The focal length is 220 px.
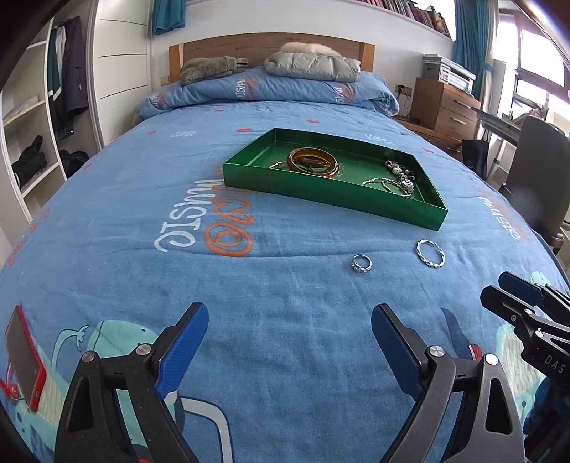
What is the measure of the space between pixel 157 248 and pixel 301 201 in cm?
17.7

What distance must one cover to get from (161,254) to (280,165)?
229mm

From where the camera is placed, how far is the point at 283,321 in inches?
6.21

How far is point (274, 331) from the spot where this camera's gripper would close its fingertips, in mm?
39

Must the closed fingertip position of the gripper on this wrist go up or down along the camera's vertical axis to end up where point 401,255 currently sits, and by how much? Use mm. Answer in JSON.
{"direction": "up", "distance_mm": 21}

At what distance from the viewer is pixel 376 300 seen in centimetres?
17.0

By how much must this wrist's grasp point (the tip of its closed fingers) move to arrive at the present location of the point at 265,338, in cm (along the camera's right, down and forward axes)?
(-1.8, 3.5, 1.8)

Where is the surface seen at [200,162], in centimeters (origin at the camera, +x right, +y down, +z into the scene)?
(-16.2, -14.4, 35.4)

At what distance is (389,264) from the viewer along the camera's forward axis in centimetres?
19.9

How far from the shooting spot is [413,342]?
0.07m

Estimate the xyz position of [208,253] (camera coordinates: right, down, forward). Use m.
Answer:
(-0.078, 0.011, 0.200)

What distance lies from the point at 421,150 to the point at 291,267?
62.5cm

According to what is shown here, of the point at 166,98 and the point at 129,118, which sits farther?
the point at 129,118

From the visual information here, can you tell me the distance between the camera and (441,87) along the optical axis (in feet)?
3.33

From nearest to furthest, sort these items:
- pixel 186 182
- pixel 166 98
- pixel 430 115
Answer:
pixel 186 182
pixel 166 98
pixel 430 115

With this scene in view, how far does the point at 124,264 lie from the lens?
183 millimetres

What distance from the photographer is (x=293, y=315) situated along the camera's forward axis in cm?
16.1

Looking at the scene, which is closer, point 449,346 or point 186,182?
point 449,346

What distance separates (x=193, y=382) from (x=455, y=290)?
0.25 m

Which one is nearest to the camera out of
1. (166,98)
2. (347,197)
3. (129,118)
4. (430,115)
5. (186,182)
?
(347,197)

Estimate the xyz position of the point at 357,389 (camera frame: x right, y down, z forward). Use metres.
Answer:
(0.046, 0.100, 0.121)

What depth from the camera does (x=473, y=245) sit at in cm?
22.9

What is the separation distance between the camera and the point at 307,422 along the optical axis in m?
0.11

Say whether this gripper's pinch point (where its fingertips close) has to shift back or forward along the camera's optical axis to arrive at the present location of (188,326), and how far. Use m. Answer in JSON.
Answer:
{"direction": "back", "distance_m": 0.044}

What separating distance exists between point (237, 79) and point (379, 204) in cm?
116.2

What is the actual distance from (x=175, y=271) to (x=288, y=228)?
123 millimetres

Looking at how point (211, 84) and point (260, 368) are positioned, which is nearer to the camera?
point (260, 368)
